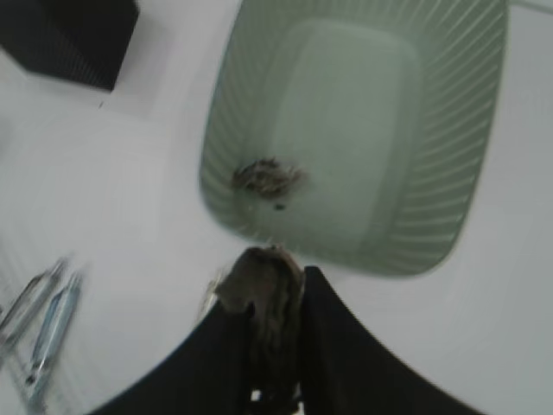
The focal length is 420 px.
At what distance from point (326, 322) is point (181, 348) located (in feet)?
0.096

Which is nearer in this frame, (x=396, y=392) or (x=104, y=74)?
(x=396, y=392)

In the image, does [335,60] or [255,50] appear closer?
[255,50]

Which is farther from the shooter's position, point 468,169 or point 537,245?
point 537,245

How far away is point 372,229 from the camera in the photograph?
31.1cm

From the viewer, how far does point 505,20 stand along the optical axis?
0.246 meters

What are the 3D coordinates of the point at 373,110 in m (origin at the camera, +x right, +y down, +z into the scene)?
(0.074, -0.063, 0.328)

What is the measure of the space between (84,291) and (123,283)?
0.027 m

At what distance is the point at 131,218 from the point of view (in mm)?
310

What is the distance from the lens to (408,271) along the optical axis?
23.1 cm

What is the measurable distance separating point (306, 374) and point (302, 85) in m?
0.265

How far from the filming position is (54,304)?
290 mm

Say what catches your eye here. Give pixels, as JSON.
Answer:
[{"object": "brownish paper scrap", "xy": [263, 286]}]

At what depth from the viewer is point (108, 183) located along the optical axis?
0.314 metres

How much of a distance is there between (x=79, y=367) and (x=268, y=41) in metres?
0.266

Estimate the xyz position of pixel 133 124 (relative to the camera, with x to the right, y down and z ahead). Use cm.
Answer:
(-11.0, -5.1, 32.3)

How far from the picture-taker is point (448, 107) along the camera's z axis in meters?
0.295

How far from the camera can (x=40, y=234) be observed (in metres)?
0.305
